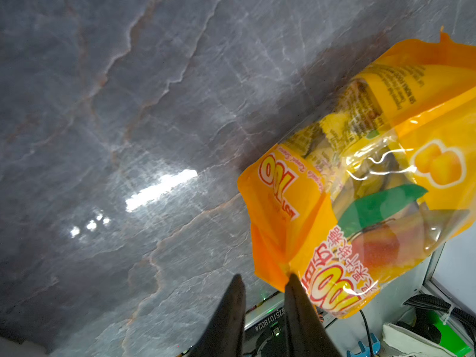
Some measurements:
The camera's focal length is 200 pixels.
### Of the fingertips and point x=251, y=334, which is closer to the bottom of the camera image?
Point x=251, y=334.

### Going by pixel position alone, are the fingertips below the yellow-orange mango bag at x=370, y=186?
Yes.

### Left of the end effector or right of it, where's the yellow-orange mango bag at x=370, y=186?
Right.

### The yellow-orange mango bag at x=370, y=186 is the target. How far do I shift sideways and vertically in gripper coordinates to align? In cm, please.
Right: 5.7cm, up: 3.4cm.

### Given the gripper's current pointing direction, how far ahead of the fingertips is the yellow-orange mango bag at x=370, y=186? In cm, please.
3.2cm.

